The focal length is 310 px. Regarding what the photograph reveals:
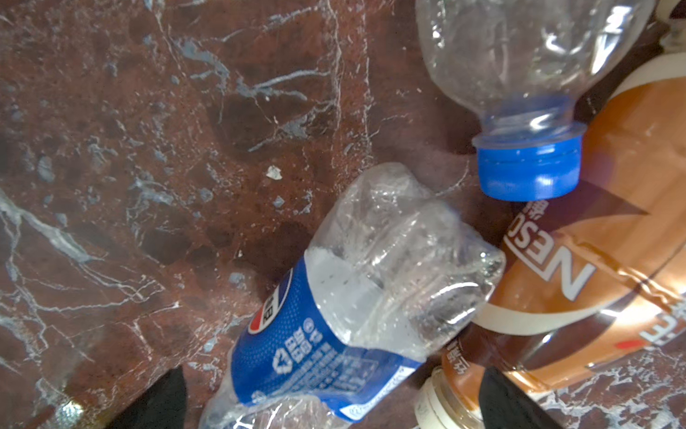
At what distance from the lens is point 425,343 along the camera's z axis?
10.9 cm

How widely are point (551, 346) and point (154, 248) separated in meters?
0.16

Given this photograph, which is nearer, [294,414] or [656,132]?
[656,132]

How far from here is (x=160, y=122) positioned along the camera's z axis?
11.8cm

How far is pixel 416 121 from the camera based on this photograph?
13.1cm

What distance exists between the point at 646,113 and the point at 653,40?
6.0 centimetres

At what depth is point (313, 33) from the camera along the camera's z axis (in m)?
0.12

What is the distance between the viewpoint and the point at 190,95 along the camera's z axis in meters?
0.12

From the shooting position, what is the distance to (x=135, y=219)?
0.13 meters

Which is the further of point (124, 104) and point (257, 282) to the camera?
point (257, 282)

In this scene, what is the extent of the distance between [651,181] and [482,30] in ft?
0.21

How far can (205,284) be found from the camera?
0.453 feet

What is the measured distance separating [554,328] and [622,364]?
12.2 cm

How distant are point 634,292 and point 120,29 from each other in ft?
0.61

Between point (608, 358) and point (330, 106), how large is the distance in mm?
129

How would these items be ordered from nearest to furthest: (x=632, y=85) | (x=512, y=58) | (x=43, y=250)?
(x=512, y=58)
(x=632, y=85)
(x=43, y=250)

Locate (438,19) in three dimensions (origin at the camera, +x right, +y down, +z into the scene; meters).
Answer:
(0.027, -0.052, 0.089)

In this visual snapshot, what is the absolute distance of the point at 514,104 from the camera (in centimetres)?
9.0

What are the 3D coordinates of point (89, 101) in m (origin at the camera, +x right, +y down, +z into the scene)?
(-0.095, -0.040, 0.113)

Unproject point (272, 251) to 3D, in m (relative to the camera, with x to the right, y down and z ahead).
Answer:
(-0.032, 0.015, 0.138)

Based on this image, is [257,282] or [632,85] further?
[257,282]

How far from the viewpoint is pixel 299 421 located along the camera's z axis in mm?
123

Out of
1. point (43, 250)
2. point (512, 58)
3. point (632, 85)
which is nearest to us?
point (512, 58)
